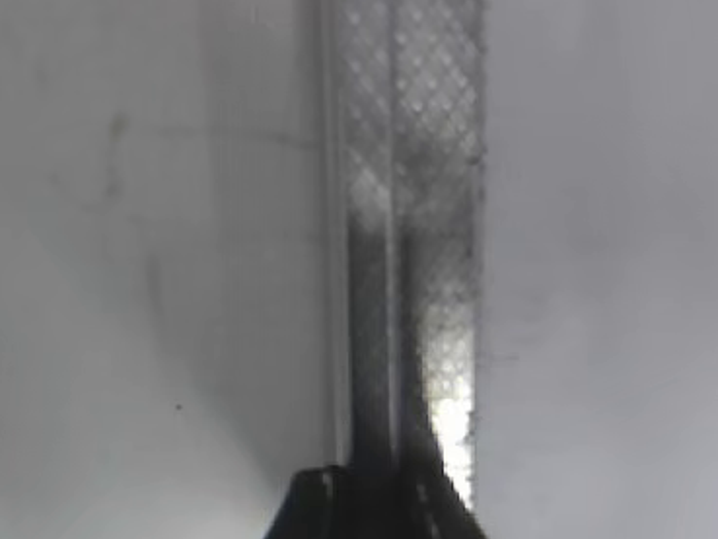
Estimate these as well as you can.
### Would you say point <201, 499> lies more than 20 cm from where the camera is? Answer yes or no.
No.

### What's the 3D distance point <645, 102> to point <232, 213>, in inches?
Around 2.0 in.

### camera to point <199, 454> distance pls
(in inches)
Around 4.6 in.

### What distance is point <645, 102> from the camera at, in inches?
Around 4.5 in.

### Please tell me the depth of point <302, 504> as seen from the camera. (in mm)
Around 106 mm.

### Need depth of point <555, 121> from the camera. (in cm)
Around 11.2 cm.

